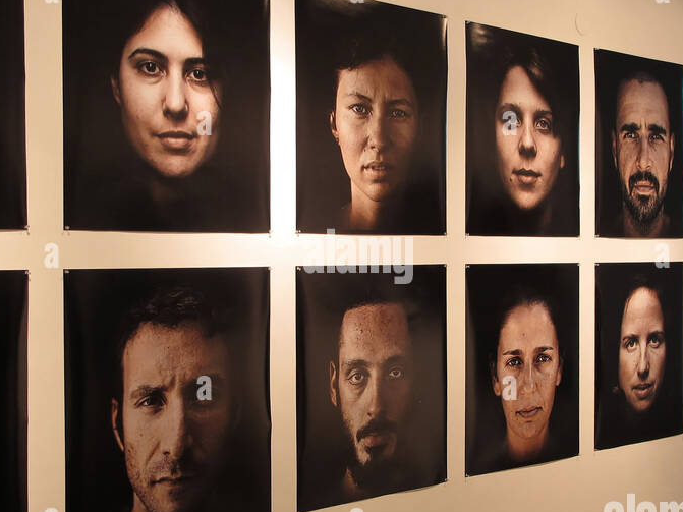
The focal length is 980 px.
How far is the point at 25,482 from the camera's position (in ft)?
9.62

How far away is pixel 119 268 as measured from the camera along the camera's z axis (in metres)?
3.15

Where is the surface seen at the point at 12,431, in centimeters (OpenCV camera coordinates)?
(-98, 52, 291)

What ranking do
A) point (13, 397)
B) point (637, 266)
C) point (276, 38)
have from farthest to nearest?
point (637, 266) → point (276, 38) → point (13, 397)

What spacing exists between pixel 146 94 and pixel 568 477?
2821mm

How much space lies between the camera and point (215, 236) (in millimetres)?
3402

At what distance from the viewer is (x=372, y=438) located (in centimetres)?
386

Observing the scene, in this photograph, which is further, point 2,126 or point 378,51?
point 378,51

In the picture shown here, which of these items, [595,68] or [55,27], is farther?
[595,68]

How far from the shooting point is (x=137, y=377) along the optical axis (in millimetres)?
3180

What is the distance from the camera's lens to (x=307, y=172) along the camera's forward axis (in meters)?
3.69

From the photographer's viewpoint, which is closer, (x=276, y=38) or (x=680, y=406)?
(x=276, y=38)

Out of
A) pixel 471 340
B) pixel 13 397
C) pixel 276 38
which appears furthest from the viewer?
pixel 471 340

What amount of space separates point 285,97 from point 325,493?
1.50 meters

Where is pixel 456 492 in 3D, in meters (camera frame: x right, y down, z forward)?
(0.50, 1.03, 4.18)

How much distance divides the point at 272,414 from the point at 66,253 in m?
0.99

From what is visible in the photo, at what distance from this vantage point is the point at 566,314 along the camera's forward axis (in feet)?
15.6

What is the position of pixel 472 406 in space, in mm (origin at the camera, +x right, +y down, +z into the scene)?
(580, 666, 4267)

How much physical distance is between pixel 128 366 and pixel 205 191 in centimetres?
65

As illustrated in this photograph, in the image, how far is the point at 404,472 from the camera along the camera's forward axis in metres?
3.97

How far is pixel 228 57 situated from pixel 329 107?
486 millimetres

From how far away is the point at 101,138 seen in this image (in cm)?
313

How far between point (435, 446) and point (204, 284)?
4.37 ft
